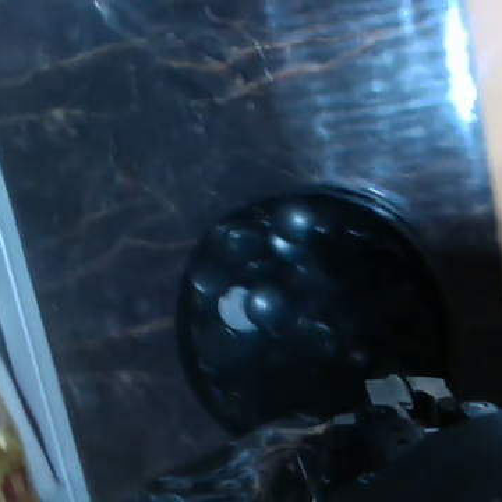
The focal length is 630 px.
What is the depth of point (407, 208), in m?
0.319
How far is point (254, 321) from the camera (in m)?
0.293
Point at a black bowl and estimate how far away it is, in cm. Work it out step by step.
Pixel: (311, 306)
Endpoints: (180, 350), (430, 262)
Apparent size = √((430 - 180)² + (350 - 262)²) = 265 px
Actual size ≈ 12.1 cm
Distance = focal length · actual size / apparent size = 630 · 12.1 / 265 = 28.8 cm
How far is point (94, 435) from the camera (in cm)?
37.0
